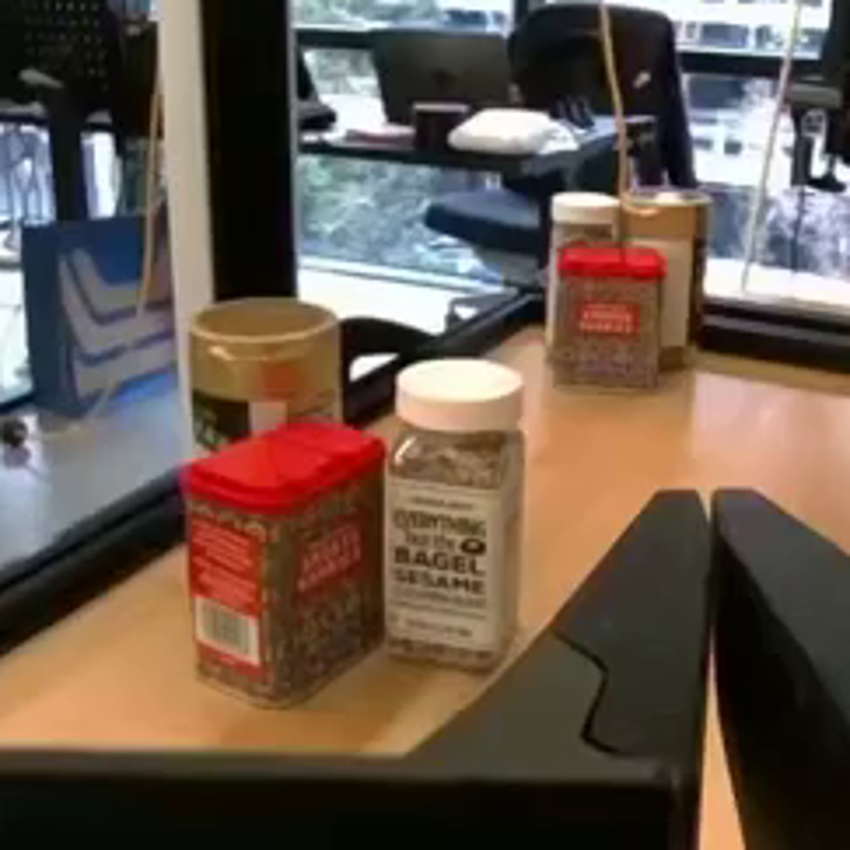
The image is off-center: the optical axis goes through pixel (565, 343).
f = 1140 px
Where would the white-lidded jar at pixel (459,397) be in the camera's coordinate system (x right, y up, z backward)? Give x, y, z in cm.
(-3.7, -1.8, -39.1)

What translation vector, in cm, points from the camera to the lid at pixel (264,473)? Axes: x right, y up, z backward.
(-10.3, -4.4, -38.5)

